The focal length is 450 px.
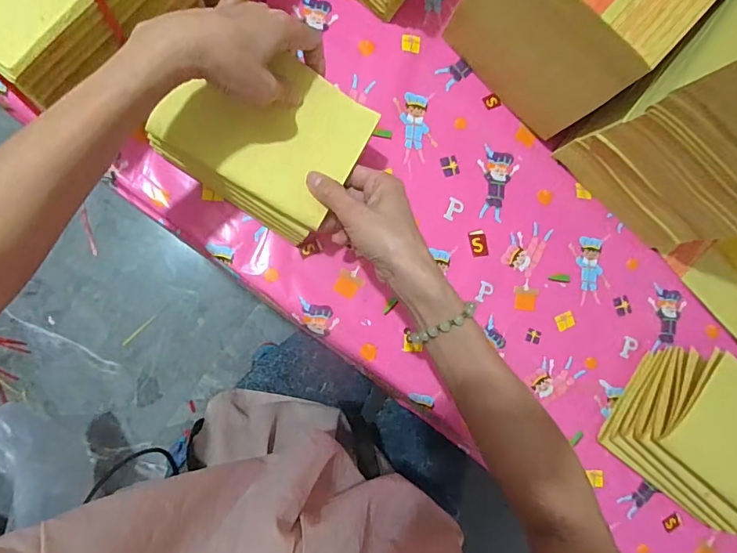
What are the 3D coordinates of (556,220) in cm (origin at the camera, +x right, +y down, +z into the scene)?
(20.5, -6.1, 50.1)

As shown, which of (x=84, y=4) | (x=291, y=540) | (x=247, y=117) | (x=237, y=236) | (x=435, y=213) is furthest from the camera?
(x=435, y=213)

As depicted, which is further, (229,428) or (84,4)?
(229,428)

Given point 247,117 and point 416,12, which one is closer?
point 247,117

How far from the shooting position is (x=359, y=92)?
0.463 metres

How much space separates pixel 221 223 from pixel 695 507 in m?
0.556

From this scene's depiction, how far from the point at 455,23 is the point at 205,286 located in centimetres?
88.3

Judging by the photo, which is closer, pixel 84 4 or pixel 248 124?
pixel 84 4

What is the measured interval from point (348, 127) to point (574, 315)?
317 mm

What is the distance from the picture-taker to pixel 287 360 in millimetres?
605

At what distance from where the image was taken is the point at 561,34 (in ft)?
1.252

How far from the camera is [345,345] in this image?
447mm

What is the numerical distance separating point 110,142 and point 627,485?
1.898 ft

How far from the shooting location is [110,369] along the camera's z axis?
1.072 meters

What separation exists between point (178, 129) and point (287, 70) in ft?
0.335

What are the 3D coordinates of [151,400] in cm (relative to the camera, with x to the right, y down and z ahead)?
(-53.7, 30.7, 108.4)

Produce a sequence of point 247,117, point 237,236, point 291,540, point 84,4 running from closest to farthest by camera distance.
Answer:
1. point 291,540
2. point 84,4
3. point 247,117
4. point 237,236

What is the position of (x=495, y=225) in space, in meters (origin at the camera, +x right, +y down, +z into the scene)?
(0.135, -0.054, 0.489)

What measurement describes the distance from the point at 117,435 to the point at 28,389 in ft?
0.772

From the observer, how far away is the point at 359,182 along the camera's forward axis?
0.388m

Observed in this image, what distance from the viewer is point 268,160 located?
0.372 m

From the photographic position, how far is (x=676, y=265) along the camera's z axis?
530 mm

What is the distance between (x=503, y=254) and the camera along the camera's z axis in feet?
1.600
